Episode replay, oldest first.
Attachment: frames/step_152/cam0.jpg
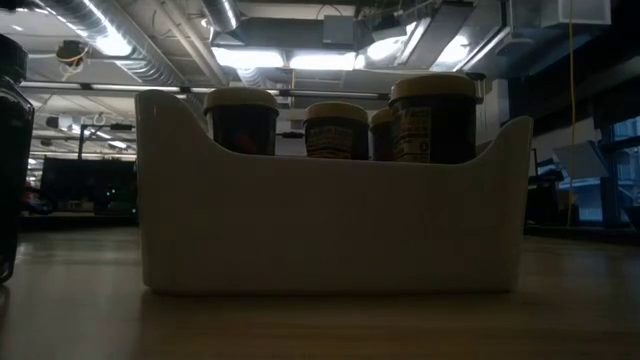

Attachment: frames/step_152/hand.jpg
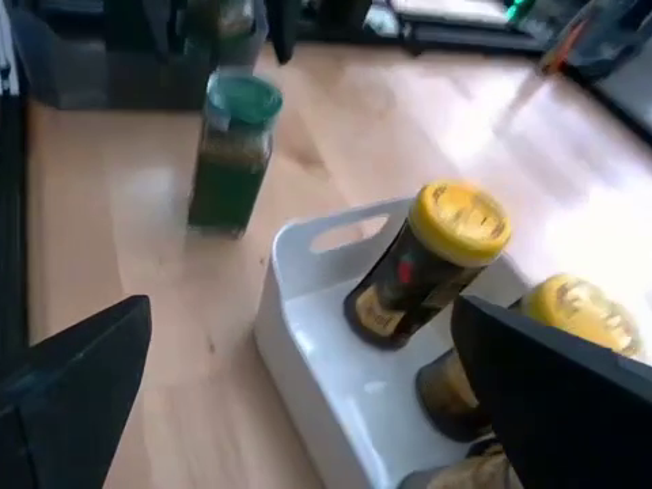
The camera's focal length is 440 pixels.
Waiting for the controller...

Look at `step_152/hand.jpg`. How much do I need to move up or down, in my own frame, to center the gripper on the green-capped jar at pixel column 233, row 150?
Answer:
1.7 cm up
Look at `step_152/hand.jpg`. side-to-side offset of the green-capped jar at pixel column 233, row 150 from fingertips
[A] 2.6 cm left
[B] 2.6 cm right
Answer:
A
